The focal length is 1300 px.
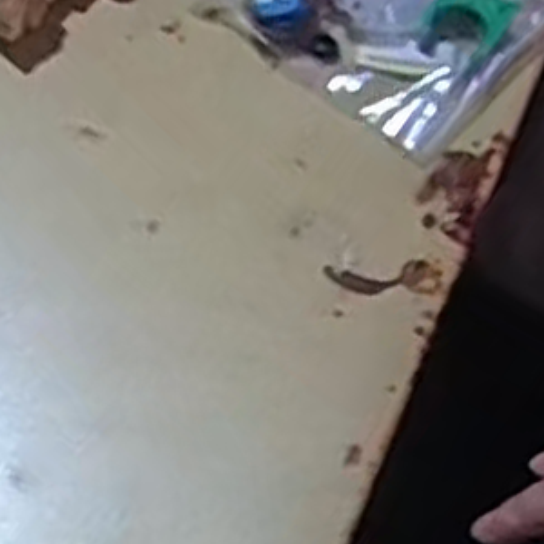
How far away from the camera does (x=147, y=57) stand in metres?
0.43

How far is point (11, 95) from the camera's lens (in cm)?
42.2

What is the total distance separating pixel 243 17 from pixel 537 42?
95 millimetres

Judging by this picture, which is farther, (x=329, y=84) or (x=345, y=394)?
(x=329, y=84)

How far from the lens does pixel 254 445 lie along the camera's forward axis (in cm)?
37.9

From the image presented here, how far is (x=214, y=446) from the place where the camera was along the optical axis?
1.242ft

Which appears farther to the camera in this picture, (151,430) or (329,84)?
(329,84)

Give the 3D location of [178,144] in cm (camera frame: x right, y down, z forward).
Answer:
(-3.0, -4.1, 41.9)

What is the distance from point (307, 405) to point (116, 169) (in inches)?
3.82

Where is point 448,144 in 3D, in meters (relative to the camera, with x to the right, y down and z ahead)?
(0.055, -0.040, 0.423)

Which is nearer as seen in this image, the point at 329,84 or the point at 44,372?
the point at 44,372

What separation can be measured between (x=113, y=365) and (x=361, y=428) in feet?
0.25

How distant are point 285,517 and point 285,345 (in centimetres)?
5.3

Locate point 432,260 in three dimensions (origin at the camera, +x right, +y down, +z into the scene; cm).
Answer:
(4.9, -0.3, 40.5)

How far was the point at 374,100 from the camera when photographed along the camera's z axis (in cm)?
41.9

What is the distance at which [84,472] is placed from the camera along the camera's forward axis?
1.213 feet

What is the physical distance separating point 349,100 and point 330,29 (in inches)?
1.03

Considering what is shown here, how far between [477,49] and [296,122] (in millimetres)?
62

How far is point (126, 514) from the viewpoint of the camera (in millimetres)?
366

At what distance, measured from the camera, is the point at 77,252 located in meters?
0.40

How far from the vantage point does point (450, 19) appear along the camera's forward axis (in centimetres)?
43.3
